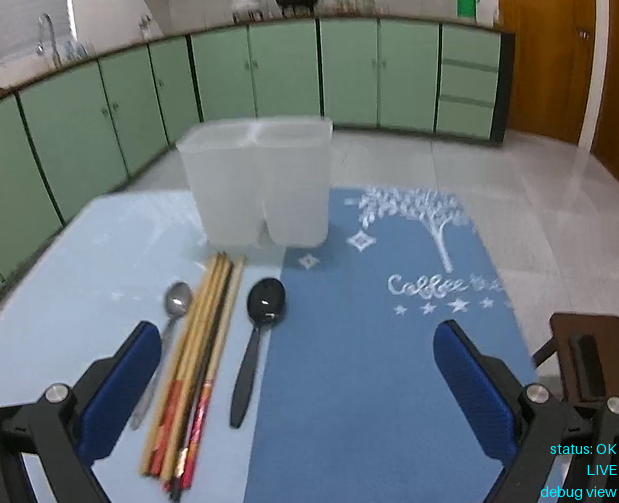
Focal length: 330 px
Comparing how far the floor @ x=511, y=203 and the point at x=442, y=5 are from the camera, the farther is the point at x=442, y=5.
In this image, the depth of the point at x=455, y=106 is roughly 1.77 meters.
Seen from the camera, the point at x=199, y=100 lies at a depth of 2.19 meters.
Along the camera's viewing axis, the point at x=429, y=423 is 0.21 meters out.
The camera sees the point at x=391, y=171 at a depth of 1.63 meters.
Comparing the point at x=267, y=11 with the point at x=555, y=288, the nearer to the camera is the point at x=555, y=288.
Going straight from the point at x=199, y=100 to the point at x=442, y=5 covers 1.98 meters.
